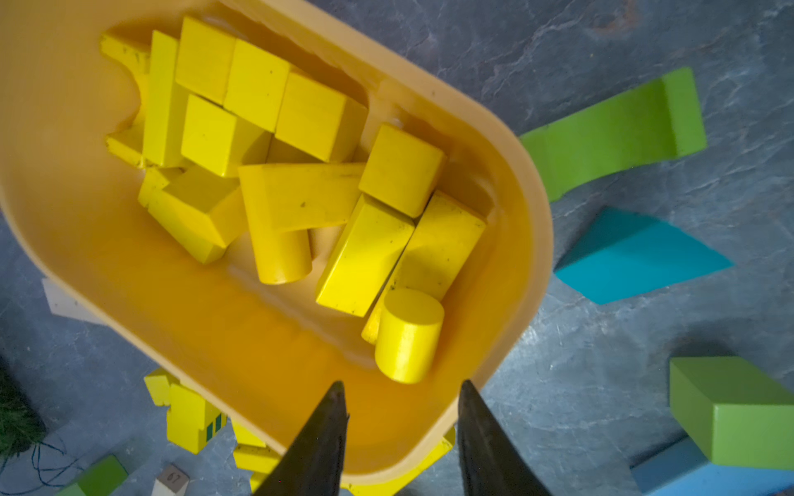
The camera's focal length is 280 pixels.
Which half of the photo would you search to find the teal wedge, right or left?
Right
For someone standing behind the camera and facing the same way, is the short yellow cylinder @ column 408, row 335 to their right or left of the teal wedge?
Left
